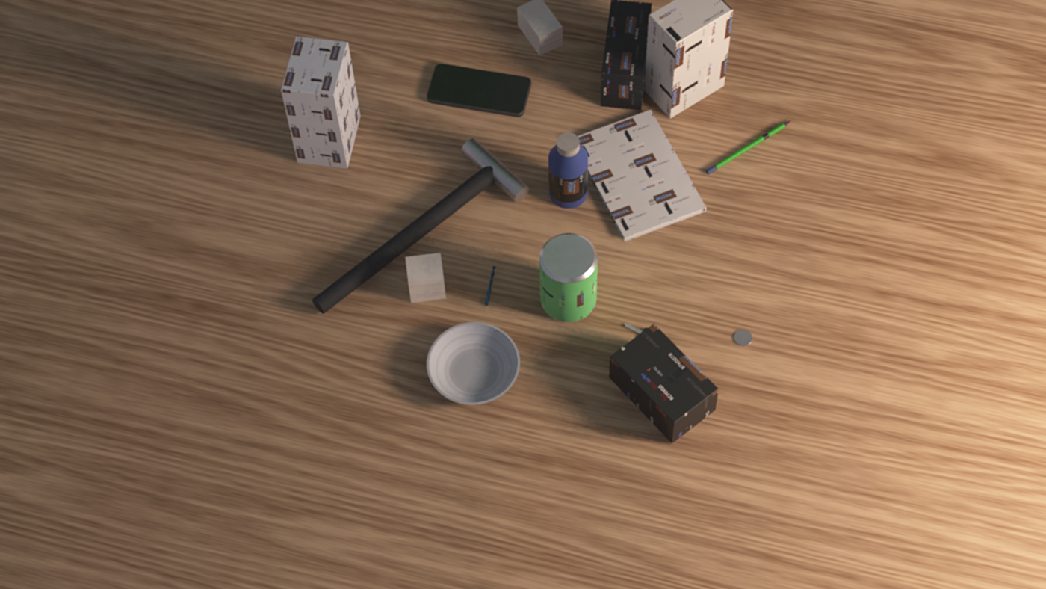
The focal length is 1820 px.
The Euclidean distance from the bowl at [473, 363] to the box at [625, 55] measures 0.5 m.
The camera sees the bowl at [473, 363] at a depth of 2.4 m.
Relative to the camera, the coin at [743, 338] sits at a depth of 2.4 m.
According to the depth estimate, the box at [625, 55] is 2.5 m from the camera.
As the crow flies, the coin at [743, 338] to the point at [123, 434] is 0.8 m.
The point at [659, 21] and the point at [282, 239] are 0.6 m apart.
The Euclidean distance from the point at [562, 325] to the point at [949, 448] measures 0.5 m.
